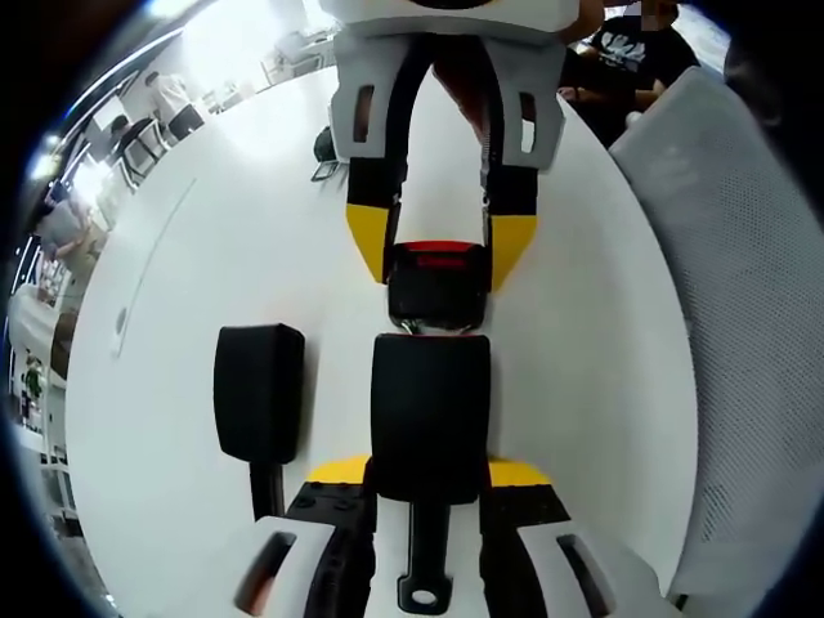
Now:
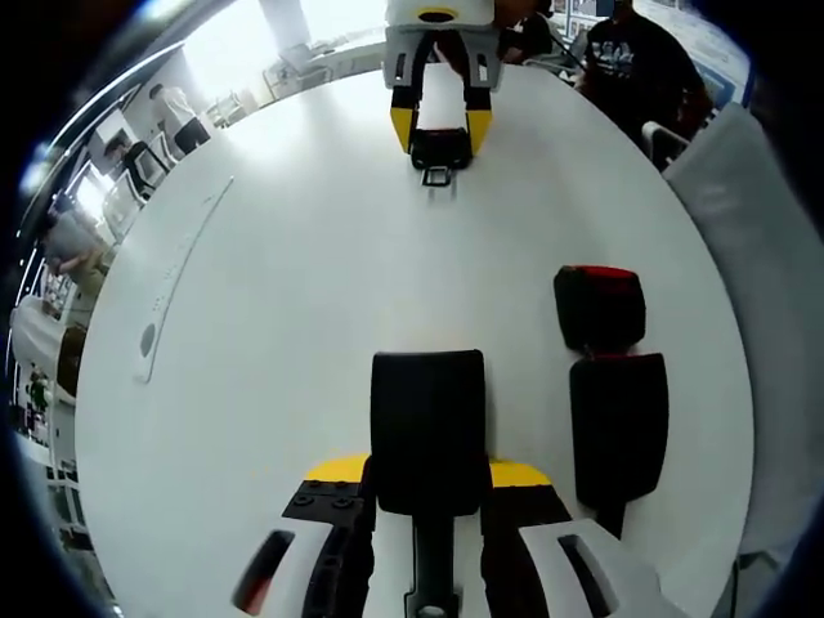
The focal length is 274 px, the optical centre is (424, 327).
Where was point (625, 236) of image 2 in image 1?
hidden
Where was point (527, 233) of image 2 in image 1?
hidden
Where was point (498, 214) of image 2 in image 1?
hidden
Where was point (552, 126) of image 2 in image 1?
hidden
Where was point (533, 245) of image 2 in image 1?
hidden
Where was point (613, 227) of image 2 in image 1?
hidden
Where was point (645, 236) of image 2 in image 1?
[550, 207]
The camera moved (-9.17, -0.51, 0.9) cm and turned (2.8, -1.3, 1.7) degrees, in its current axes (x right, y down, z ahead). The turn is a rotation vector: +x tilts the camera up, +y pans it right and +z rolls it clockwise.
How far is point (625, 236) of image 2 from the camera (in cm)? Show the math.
Same point in image 1: hidden, so can't triangulate
Depth ≈ 16.5 cm
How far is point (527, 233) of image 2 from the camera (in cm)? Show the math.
Same point in image 1: hidden, so can't triangulate
Depth ≈ 17.2 cm
